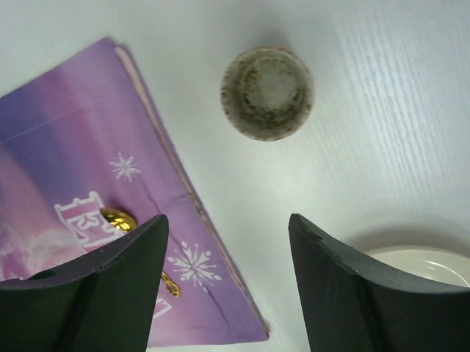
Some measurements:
<question>Suppose a light puff of air blows the speckled cup at (266,93) slightly toward the camera's left. Do the speckled cup at (266,93) and the gold spoon at (121,220) end up further apart or closer together?
A) closer together
B) further apart</question>
<answer>A) closer together</answer>
<question>To put the gold spoon at (121,220) dead centre, is aiming the camera a bit more to the right the correct fix?
A) yes
B) no</question>
<answer>B) no</answer>
